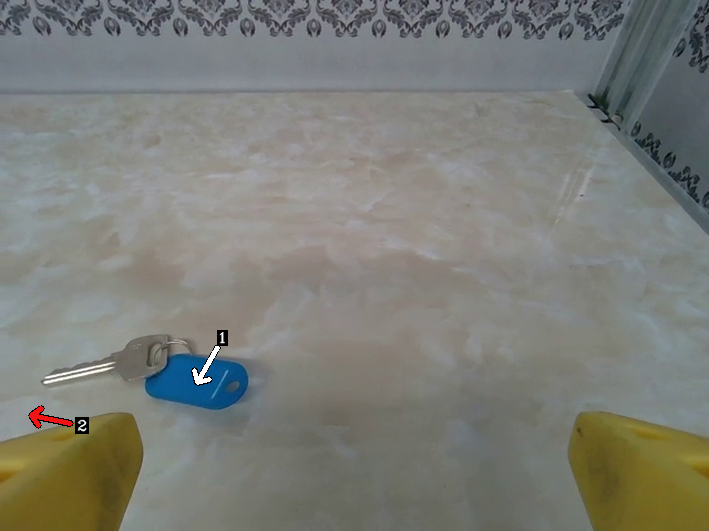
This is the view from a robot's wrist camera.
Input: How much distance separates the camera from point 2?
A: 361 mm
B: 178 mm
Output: B
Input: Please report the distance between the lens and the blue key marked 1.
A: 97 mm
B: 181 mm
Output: B
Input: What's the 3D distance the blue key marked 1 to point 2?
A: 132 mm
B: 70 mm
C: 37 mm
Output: B
